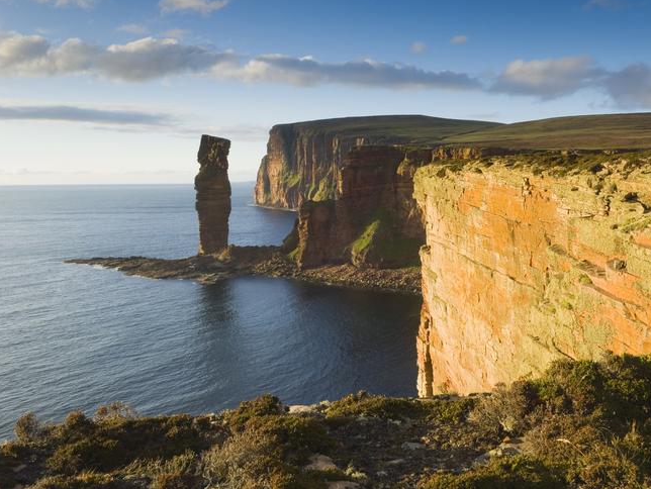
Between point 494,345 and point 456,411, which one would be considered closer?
point 456,411

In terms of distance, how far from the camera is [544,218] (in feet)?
75.8

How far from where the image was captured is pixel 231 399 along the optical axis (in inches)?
2253

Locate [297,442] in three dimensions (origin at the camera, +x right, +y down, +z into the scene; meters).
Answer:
(-0.81, 5.78, 13.70)

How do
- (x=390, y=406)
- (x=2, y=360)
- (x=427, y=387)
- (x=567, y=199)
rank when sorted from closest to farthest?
(x=390, y=406)
(x=567, y=199)
(x=427, y=387)
(x=2, y=360)

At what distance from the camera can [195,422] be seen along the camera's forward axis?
15.9m

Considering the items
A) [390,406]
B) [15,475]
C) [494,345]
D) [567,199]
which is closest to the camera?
[15,475]

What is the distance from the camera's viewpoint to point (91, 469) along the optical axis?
44.9 feet

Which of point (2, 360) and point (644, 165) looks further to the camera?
point (2, 360)

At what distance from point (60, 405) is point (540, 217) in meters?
56.5

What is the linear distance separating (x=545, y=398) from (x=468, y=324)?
1799cm

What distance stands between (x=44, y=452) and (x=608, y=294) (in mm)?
20182

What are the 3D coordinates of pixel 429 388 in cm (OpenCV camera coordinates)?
(933, 1297, 4215)

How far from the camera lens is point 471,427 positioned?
47.8 feet

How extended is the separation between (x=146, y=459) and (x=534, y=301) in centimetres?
1913

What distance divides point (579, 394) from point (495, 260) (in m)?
14.7

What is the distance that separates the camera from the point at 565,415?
13362mm

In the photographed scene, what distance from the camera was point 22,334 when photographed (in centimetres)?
7847

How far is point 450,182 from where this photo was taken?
3377 cm

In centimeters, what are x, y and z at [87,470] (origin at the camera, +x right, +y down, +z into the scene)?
(-693, 658, 1364)

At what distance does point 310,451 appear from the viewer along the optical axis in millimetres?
13591

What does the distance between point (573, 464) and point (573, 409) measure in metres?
3.11

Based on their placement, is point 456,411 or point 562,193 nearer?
point 456,411
